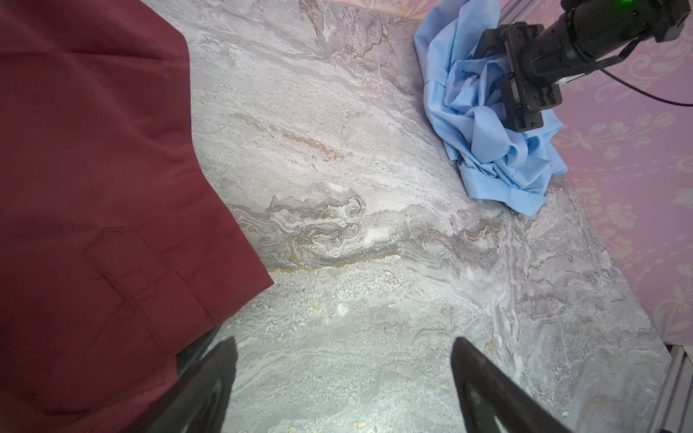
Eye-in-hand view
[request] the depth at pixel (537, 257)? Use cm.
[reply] Approx. 37.2 cm
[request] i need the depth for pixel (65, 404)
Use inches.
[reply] Approx. 4.1 in
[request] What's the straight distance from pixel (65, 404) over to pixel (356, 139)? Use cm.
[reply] Approx. 28.9 cm
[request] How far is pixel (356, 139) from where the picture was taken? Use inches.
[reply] Approx. 11.9 in
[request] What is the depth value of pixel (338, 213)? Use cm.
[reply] Approx. 25.3 cm
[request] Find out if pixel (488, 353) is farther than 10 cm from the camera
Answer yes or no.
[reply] Yes
